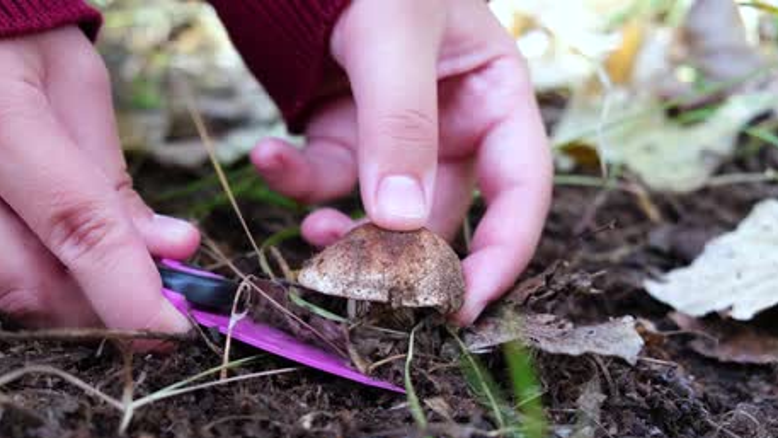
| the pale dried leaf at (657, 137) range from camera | 46 centimetres |
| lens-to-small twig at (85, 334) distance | 25 centimetres |
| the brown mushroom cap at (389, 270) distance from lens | 28 centimetres |
